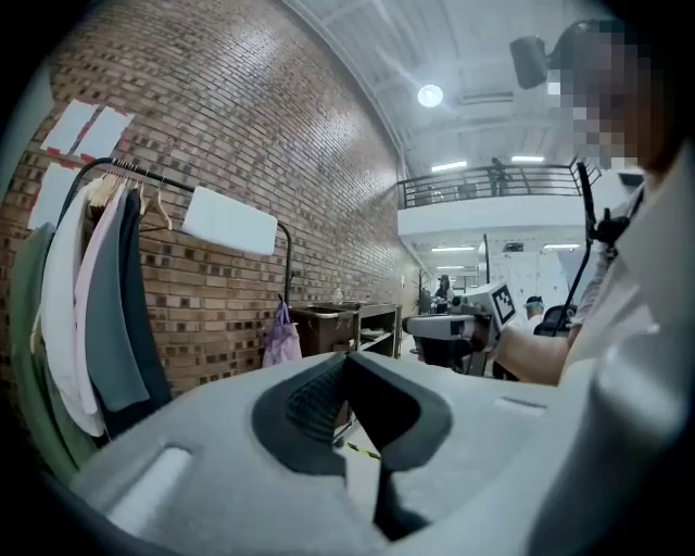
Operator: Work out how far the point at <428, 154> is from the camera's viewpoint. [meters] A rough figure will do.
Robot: ~4.26 meters
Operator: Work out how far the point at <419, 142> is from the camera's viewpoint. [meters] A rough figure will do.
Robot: ~3.93 meters
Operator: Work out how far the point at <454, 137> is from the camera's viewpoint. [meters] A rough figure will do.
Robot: ~3.45 meters
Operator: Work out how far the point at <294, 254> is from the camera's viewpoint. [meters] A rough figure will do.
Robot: ~1.19 meters
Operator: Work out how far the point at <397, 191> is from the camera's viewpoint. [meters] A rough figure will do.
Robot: ~3.68 meters
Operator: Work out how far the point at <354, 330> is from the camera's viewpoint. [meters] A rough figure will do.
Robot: ~1.04 meters
